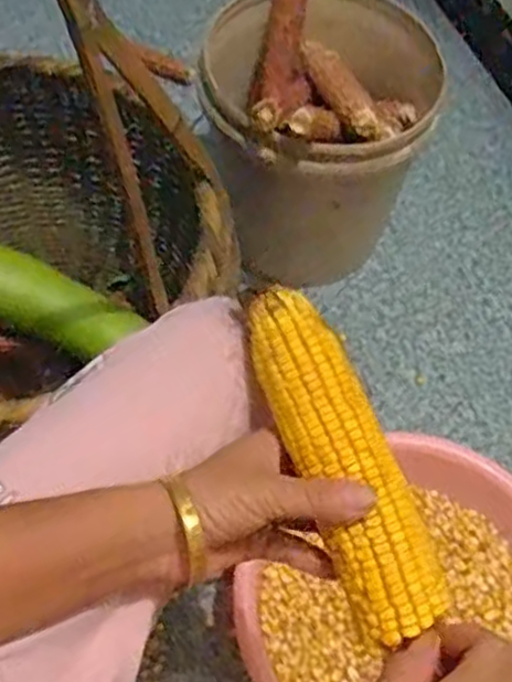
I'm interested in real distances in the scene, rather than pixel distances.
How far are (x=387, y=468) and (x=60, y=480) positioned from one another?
0.558ft

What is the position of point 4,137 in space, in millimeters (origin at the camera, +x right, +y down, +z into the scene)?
(-257, -208, 807)

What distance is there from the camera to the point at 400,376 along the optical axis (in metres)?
0.921

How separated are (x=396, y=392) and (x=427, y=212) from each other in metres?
0.278

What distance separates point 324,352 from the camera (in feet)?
1.308

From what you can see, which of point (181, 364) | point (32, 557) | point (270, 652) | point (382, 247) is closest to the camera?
point (32, 557)

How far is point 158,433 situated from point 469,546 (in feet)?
1.563

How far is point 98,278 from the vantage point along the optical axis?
3.035 feet

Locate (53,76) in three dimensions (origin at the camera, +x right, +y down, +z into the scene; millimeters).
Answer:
(-196, -256, 766)

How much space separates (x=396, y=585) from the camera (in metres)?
0.378

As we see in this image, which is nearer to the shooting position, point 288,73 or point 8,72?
point 8,72

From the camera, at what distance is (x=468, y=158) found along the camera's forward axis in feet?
3.630

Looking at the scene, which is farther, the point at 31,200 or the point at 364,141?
the point at 31,200

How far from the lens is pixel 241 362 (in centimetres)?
42.9

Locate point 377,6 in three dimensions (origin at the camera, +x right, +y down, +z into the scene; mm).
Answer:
(135, -370, 881)

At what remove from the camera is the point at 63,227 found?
0.892 meters

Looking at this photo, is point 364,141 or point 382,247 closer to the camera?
point 364,141

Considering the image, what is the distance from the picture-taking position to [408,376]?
3.023ft

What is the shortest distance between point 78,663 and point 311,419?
0.172 meters

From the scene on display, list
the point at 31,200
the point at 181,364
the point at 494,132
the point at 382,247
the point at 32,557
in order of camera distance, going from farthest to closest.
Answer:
the point at 494,132, the point at 382,247, the point at 31,200, the point at 181,364, the point at 32,557

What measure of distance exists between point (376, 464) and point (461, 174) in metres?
0.792

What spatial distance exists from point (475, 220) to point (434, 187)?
7.2 cm

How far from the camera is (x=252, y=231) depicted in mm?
834
